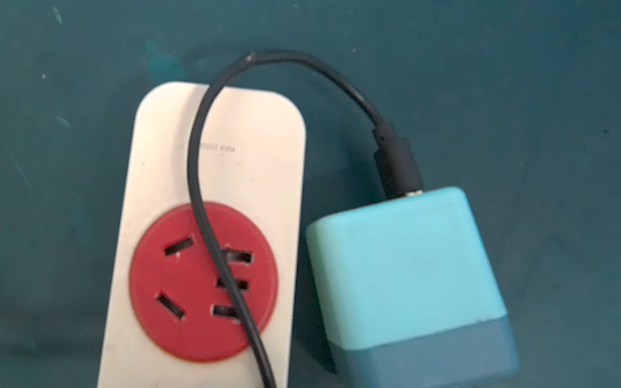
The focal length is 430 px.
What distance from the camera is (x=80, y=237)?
0.12 m

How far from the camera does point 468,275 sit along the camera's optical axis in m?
0.12

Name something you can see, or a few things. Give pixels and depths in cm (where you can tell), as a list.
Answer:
- thin black cord [204,216]
- blue adapter [409,295]: 11.9 cm

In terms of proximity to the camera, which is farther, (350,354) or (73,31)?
(73,31)

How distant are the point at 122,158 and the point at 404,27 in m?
0.10

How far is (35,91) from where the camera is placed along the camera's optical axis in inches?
5.08

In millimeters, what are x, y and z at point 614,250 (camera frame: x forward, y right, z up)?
(163, 90, -17)

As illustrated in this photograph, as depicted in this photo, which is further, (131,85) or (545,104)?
(545,104)

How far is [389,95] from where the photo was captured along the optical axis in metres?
0.16

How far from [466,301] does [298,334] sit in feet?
0.15

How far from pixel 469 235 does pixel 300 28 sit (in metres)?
0.08

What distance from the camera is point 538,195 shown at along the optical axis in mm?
161

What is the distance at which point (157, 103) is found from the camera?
118 mm

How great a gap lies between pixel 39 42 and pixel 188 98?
0.07 metres

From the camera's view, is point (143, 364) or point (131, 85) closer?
point (143, 364)

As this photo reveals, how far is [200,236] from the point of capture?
0.11 meters

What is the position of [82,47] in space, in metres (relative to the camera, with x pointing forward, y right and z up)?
(0.135, -0.079, 0.048)

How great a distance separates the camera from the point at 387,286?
0.12 m
